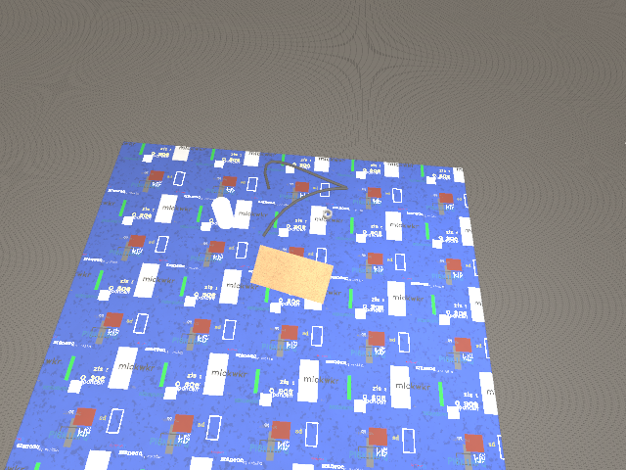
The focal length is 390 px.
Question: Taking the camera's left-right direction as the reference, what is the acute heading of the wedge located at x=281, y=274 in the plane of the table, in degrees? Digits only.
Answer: 16

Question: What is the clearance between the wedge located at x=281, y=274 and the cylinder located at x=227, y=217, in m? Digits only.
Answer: 0.09

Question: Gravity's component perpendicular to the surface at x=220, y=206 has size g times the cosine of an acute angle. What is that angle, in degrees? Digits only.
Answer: 1

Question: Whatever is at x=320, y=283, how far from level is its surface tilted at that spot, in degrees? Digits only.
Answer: 30

